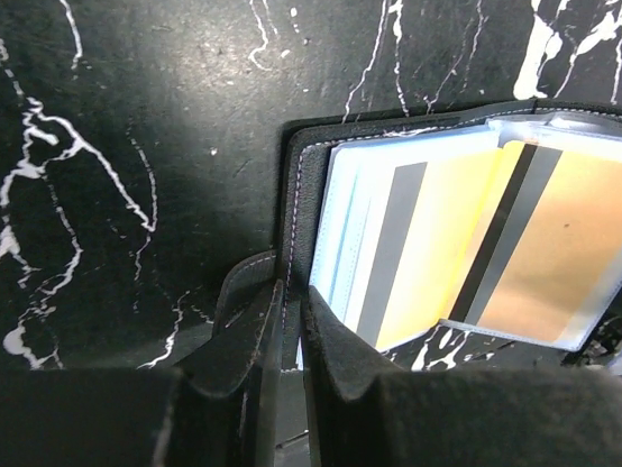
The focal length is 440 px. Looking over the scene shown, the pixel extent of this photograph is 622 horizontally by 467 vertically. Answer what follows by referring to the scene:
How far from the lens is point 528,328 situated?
0.196 meters

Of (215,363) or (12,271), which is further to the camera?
(12,271)

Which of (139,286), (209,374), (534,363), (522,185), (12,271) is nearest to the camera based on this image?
(209,374)

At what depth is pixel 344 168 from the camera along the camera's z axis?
0.130 m

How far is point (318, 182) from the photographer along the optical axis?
131 millimetres

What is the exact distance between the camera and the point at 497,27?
133 mm

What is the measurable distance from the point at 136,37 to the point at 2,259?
0.060m

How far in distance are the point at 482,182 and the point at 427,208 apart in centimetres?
2.4

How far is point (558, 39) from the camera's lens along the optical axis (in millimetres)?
149

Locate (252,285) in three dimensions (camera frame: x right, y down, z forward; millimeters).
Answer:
(-19, 17, 142)

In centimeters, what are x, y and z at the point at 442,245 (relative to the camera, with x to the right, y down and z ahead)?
(5.0, 0.4, 16.8)

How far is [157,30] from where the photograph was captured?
8.9cm

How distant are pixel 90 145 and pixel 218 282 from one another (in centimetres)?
5.8

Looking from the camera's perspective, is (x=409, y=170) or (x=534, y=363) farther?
(x=534, y=363)

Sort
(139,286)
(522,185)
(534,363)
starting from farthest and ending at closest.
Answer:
(534,363), (522,185), (139,286)

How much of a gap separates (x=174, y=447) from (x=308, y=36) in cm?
9.6

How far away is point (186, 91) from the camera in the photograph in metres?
0.099

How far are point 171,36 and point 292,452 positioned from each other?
8.55 inches

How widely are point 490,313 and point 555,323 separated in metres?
0.027

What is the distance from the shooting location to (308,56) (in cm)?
10.9

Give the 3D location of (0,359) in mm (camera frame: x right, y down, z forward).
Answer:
(-84, 34, 114)

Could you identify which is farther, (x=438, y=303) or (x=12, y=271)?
(x=438, y=303)

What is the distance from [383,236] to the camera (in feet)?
0.492
